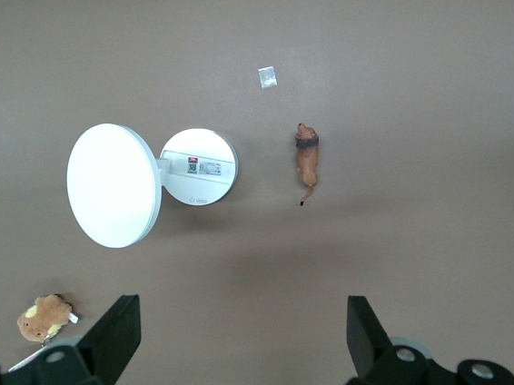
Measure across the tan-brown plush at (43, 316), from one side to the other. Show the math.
Real size: about 6.2 cm
Opposite edges: (33, 305), (57, 332)
Size in the image = sqrt((57 - 33)^2 + (332 - 305)^2) = 36 px
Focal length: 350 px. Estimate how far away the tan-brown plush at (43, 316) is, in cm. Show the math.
Distance from the camera = focal length * real size / size in the image = 350 * 6.2 / 36 = 60.3 cm
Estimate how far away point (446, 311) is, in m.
0.584
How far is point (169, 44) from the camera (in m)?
0.556
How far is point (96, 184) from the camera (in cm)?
34.2
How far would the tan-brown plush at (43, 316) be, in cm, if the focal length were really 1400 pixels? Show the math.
Distance from the camera = focal length * real size / size in the image = 1400 * 6.2 / 36 = 241.1 cm
